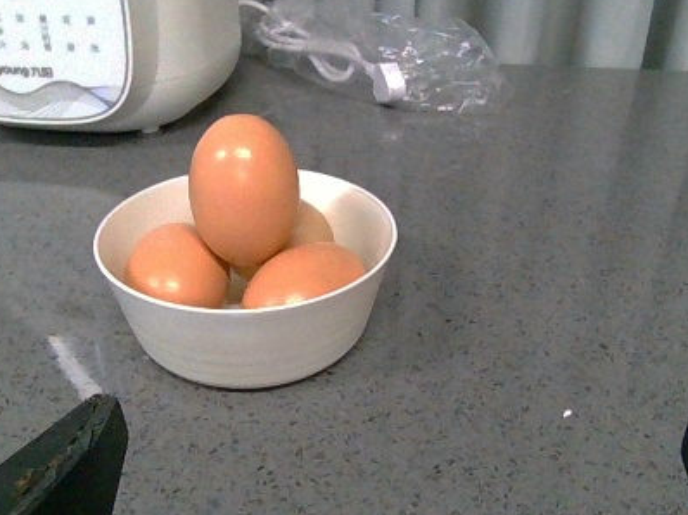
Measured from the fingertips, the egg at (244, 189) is 17 cm away.
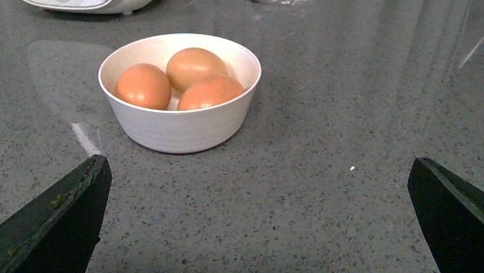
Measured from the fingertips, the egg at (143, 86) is 17 cm away.
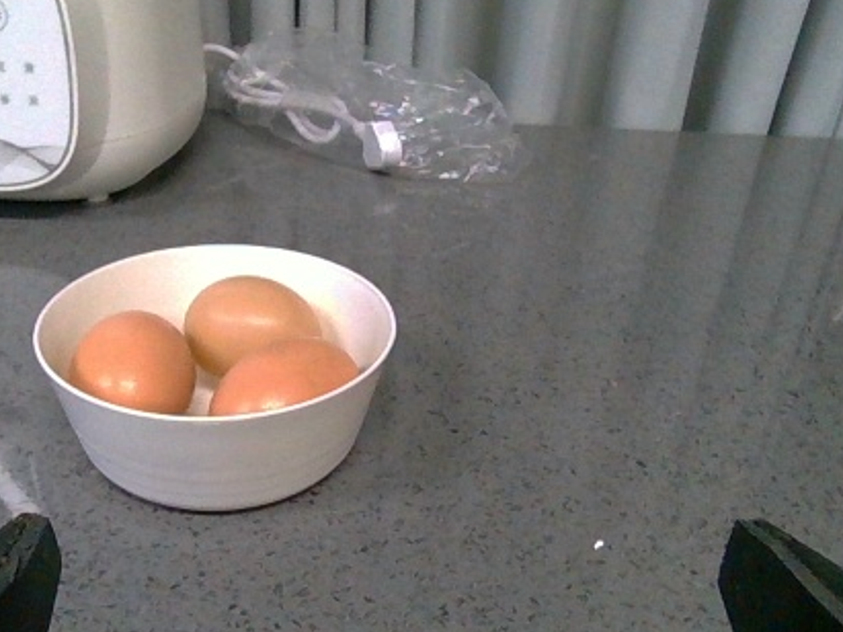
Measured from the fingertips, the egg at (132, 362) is 17 cm away.
